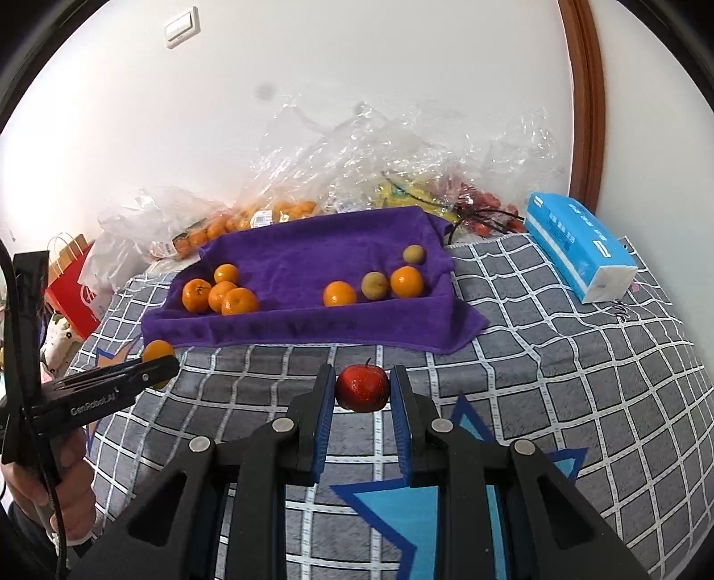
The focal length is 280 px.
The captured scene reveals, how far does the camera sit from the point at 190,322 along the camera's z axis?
254 millimetres

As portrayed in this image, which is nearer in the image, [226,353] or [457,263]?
[226,353]

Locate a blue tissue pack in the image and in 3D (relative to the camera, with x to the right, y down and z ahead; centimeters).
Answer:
(580,246), at (23.1, -6.1, 21.8)

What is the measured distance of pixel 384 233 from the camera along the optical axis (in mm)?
383

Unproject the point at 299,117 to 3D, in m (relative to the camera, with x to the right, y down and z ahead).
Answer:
(-0.097, -0.289, 0.347)

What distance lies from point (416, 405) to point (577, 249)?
268 millimetres

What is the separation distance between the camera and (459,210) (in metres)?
0.37

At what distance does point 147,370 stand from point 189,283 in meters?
0.17

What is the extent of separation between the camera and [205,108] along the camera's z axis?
38.5 centimetres

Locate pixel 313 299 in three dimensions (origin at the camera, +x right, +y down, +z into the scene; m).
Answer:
(-0.053, -0.004, 0.299)

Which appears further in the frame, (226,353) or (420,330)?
(226,353)

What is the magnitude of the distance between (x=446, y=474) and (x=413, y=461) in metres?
0.01

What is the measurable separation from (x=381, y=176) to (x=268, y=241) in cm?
20.3

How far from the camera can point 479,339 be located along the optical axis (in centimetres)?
22.6

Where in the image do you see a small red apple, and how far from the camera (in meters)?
(363, 387), 0.111 meters

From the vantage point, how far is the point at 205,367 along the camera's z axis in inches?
9.75

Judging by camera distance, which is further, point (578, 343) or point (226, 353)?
point (226, 353)

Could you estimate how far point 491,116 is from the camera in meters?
0.38

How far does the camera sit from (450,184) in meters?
0.36

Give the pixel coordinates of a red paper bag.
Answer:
(72, 295)

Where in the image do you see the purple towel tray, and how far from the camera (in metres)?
(313, 328), 0.247 metres
